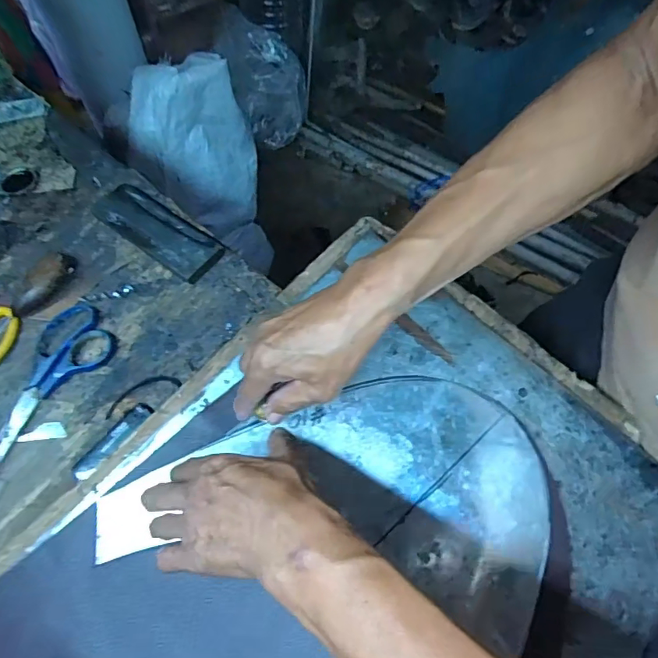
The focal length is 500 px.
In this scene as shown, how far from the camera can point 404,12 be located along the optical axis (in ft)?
4.78

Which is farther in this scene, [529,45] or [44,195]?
[529,45]

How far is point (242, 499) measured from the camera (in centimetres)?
30.7

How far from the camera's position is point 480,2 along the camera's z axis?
1.37 meters

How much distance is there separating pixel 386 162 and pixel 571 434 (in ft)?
4.58

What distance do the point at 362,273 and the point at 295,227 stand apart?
1.27 metres

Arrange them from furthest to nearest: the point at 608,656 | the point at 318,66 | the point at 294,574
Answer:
1. the point at 318,66
2. the point at 608,656
3. the point at 294,574

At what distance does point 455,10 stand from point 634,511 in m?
1.46

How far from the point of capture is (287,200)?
159.8 centimetres

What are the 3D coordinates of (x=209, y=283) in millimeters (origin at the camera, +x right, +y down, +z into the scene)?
(-124, -47, 511)

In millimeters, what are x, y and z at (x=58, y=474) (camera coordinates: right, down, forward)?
(-239, 129, 439)

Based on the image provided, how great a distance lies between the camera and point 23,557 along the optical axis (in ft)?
1.27

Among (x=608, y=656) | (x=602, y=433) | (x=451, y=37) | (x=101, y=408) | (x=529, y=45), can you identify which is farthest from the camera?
(x=451, y=37)

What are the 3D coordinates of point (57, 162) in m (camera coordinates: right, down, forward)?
(-0.331, -0.203, 0.604)

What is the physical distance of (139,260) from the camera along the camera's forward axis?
525 millimetres

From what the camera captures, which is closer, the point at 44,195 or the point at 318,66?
the point at 44,195

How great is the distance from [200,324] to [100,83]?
59.58 inches

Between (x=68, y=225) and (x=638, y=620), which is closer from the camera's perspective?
(x=638, y=620)

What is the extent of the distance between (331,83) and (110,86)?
0.74 meters

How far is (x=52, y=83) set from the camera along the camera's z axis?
32.98 inches

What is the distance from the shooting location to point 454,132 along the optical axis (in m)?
1.62

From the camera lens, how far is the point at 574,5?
1.20m

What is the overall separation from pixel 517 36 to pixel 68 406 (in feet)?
4.88
